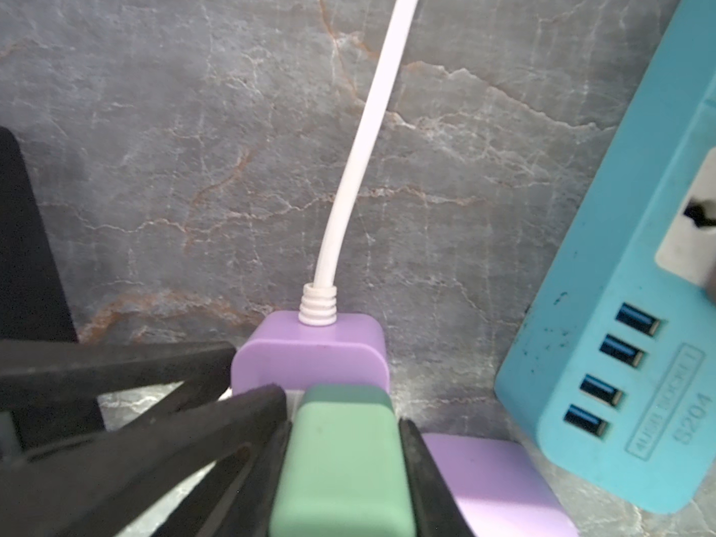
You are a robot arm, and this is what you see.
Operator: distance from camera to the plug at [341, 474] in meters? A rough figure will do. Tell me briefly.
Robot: The camera depth at the plug at [341, 474] is 0.07 meters.
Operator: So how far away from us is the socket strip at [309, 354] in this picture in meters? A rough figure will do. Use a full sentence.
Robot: The camera depth at the socket strip at [309, 354] is 0.10 meters.
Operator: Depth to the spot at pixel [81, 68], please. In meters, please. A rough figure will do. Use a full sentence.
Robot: The z-distance from the camera to the spot at pixel [81, 68] is 0.12 meters.
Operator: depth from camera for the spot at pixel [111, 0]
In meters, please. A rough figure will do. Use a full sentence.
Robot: From the viewpoint of this photo, the spot at pixel [111, 0] is 0.12 meters away.
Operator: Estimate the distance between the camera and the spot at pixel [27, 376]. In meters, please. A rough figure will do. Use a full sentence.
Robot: The z-distance from the camera to the spot at pixel [27, 376] is 0.07 meters.
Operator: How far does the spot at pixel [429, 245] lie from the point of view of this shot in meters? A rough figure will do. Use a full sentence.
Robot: From where the picture was taken, the spot at pixel [429, 245] is about 0.13 meters away.
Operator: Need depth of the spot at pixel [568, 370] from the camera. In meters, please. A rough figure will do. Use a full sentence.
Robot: In this image, the depth of the spot at pixel [568, 370] is roughly 0.10 meters.
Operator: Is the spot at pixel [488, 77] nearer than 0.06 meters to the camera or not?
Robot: Nope
